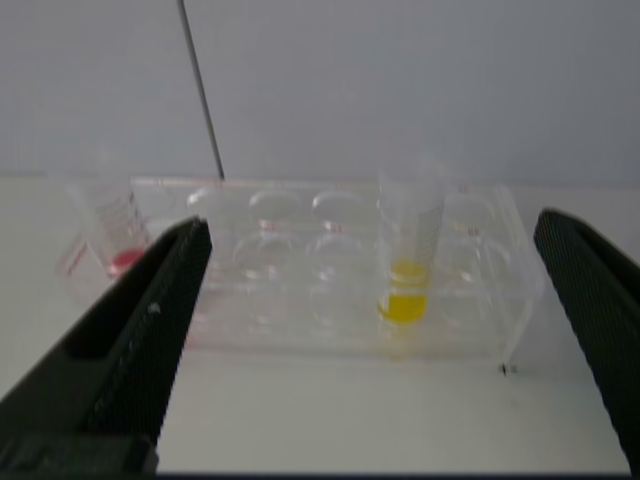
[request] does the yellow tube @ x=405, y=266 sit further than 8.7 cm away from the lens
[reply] yes
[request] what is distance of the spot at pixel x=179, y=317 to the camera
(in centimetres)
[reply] 10.3 cm
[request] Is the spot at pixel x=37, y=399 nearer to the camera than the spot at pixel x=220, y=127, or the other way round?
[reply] the spot at pixel x=37, y=399
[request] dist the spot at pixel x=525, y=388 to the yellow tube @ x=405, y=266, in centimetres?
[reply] 10.8 cm
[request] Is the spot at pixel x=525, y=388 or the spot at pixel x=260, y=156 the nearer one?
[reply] the spot at pixel x=525, y=388
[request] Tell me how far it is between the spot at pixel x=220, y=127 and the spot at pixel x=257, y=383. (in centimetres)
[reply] 20.7 cm
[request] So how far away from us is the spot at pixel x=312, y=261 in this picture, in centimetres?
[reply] 22.6 cm
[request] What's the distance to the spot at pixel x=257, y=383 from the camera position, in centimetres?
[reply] 24.6 cm
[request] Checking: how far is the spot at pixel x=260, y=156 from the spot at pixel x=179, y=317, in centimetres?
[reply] 28.2 cm
